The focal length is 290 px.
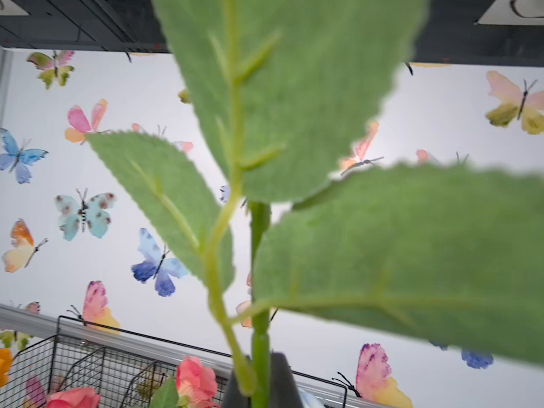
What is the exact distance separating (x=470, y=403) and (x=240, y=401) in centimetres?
57.5

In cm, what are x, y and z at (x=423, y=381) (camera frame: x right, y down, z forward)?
(24.8, 27.3, 49.0)

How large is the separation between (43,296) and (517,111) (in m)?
0.946

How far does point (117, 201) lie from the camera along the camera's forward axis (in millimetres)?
582

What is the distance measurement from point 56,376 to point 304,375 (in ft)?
1.644

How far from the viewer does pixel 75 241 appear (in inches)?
23.07

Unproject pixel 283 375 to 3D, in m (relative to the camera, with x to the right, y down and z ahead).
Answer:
(0.003, 0.045, 0.082)

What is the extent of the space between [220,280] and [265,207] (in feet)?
0.098

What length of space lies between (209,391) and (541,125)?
62.8 cm

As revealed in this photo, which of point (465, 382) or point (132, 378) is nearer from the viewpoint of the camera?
point (465, 382)

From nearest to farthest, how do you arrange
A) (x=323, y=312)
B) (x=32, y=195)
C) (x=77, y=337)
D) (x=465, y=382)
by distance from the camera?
(x=323, y=312)
(x=465, y=382)
(x=77, y=337)
(x=32, y=195)

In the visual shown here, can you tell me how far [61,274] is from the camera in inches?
22.98

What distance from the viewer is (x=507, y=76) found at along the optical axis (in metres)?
0.498

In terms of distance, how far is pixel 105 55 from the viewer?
601 millimetres

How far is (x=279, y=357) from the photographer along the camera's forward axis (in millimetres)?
90

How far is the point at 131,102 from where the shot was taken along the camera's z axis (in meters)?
0.590

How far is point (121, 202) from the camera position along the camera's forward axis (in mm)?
581

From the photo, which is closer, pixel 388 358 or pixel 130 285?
pixel 388 358

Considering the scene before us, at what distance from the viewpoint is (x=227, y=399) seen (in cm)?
7.3

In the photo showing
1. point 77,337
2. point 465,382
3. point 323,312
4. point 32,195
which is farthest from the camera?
point 32,195

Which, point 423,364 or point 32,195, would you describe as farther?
point 32,195

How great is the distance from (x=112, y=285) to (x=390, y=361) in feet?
1.780

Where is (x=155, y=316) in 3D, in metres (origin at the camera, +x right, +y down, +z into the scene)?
(-0.233, 0.208, 0.555)
